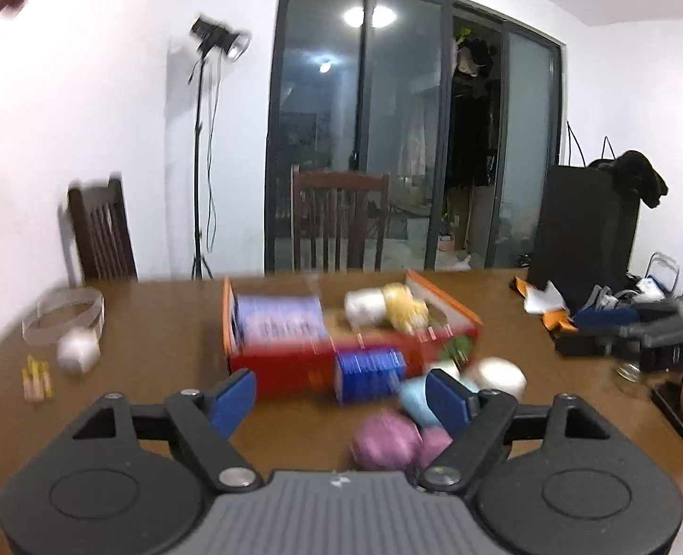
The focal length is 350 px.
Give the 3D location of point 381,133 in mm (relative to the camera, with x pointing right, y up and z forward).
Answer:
(257, 941, 2155)

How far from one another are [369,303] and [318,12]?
6.925ft

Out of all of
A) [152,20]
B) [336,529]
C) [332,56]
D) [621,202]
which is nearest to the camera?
[336,529]

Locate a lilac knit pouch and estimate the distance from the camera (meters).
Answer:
(280, 323), 0.459 meters

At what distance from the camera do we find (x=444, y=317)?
0.525 m

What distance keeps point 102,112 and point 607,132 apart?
10.813 ft

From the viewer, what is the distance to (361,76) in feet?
6.465

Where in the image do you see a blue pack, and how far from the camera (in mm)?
[369,374], 372 mm

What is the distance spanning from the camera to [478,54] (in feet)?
8.356

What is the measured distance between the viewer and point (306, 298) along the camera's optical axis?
594 mm

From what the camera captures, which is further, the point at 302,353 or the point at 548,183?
the point at 548,183

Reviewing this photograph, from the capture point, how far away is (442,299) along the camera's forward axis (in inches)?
20.94

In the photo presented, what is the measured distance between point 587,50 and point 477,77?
113.0 cm

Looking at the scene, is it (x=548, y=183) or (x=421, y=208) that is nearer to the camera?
(x=548, y=183)

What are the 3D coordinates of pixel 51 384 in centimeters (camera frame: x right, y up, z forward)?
(-38.8, -13.8, 33.3)

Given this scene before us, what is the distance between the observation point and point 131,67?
1004 mm

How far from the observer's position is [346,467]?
0.294 meters

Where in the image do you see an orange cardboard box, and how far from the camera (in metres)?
[441, 309], 0.532 metres

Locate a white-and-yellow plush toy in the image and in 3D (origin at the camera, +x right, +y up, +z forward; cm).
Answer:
(391, 305), at (7.9, -4.4, 55.3)

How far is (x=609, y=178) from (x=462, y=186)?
103.65 inches

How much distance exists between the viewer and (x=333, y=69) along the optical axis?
1.935 metres
